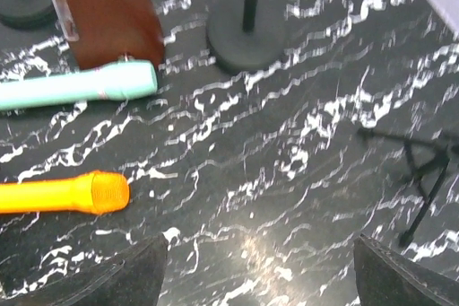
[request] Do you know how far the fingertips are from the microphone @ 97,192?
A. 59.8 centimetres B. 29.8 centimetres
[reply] B
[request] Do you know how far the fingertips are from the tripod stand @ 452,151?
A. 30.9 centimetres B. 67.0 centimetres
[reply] A
